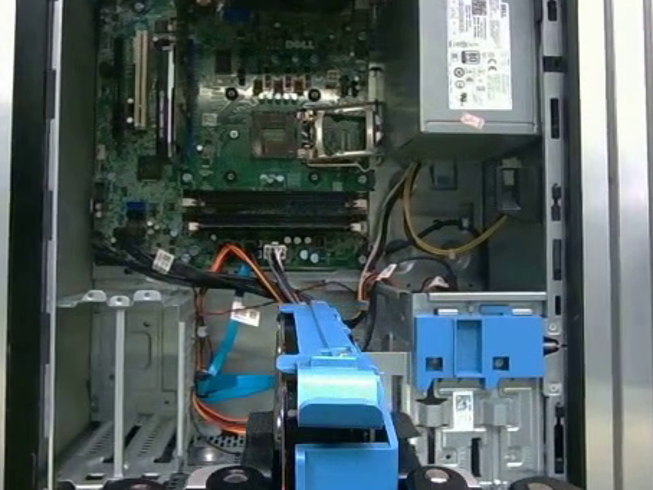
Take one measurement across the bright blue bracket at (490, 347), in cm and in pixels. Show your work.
Physical size ~ 8.2 cm
Endpoints: (414, 350), (542, 345)
Apparent size = sqrt((542 - 414)**2 + (350 - 345)**2) = 128 px
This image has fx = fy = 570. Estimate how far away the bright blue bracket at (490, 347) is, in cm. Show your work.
Depth = focal length * physical size / apparent size = 570 * 8.2 / 128 = 36.5 cm
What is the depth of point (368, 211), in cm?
50.8
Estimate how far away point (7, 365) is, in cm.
34.1
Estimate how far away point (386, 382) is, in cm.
36.1
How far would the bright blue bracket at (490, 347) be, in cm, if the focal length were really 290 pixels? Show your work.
Depth = focal length * physical size / apparent size = 290 * 8.2 / 128 = 18.6 cm
